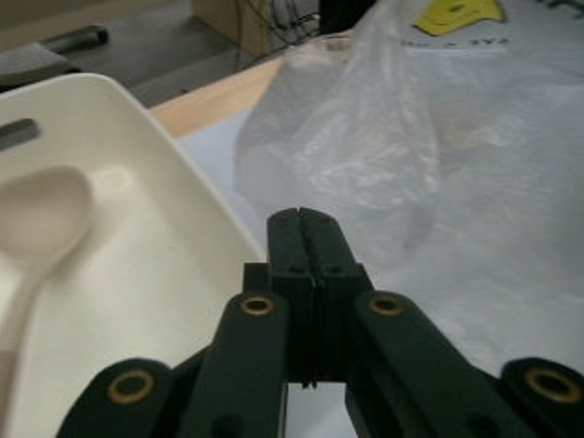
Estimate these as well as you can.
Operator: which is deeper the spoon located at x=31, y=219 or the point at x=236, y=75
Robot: The point at x=236, y=75.
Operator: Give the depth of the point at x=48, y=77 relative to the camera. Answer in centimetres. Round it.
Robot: It's roughly 147 cm from the lens.
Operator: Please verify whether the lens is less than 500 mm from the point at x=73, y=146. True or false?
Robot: true
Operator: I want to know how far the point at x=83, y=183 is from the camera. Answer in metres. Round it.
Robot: Roughly 0.29 m from the viewpoint.
